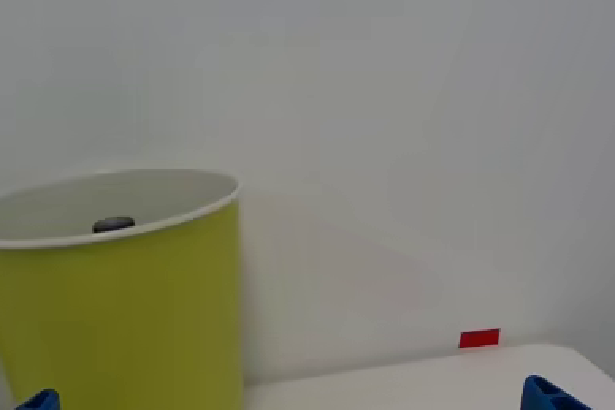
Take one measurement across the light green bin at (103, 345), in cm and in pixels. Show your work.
Physical span: about 16.6 cm
Edges: (3, 368), (241, 321)
Span in pixels = sqrt((241 - 3)^2 + (368 - 321)^2) = 243 px
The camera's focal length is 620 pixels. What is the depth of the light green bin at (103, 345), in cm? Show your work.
Depth = focal length * physical span / span in pixels = 620 * 16.6 / 243 = 42.4 cm
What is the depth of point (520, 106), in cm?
57.5
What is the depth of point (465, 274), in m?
0.625
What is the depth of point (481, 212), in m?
0.605
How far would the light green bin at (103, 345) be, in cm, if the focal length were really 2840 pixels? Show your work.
Depth = focal length * physical span / span in pixels = 2840 * 16.6 / 243 = 194.0 cm
